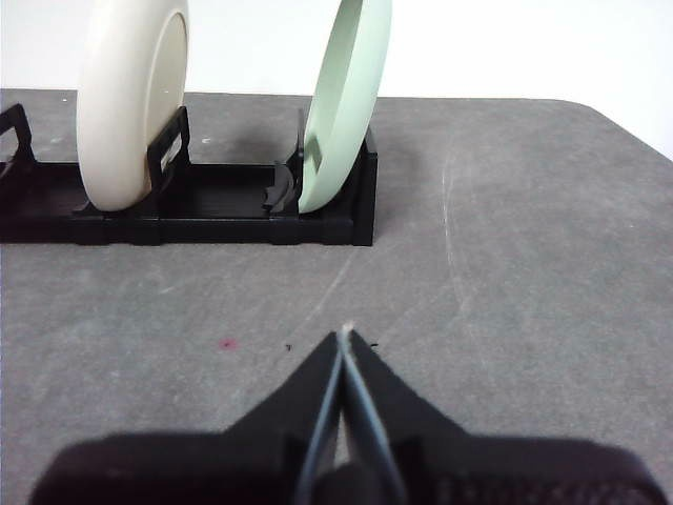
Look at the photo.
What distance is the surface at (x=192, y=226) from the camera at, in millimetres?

Estimated at 374 millimetres.

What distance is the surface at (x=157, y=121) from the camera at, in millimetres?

Estimated at 351 millimetres.

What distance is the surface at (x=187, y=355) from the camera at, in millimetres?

Estimated at 282 millimetres.

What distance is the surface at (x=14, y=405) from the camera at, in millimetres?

Estimated at 248 millimetres.

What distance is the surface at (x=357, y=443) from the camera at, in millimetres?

Estimated at 103 millimetres.

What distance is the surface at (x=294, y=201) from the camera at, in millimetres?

Estimated at 384 millimetres.

